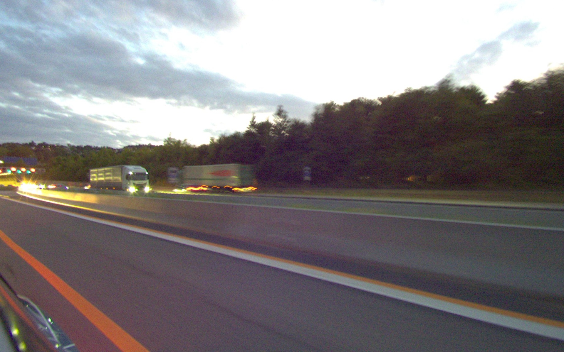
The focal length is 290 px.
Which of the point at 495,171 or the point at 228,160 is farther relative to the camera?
the point at 228,160

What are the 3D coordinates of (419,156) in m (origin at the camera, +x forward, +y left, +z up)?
(32.08, -15.50, 1.98)

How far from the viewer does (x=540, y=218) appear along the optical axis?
363 inches

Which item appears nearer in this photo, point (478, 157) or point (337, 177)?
point (478, 157)

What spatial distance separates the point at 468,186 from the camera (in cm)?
2867

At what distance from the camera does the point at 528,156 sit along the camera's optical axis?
26.0 meters

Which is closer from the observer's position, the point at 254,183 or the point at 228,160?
the point at 254,183

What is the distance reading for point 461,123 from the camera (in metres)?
34.2

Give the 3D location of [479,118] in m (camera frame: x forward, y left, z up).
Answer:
(32.10, -22.08, 5.99)

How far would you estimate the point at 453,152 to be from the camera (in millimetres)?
30348

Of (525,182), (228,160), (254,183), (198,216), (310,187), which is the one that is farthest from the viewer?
(228,160)

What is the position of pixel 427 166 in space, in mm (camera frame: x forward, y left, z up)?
(31190, -15972, 898)

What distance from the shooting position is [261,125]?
57363mm

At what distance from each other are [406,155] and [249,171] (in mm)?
18836

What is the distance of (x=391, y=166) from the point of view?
110ft

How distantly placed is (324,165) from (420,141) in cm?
1210

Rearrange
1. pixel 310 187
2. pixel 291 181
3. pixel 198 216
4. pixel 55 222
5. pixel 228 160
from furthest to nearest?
pixel 228 160
pixel 291 181
pixel 310 187
pixel 55 222
pixel 198 216

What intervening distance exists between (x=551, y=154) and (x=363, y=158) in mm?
18011

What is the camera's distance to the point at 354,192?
31.3 metres

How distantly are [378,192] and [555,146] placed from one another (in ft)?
48.0

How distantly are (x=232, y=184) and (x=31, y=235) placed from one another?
30668 millimetres

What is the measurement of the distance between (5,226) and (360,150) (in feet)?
123

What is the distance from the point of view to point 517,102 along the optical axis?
28.6 metres
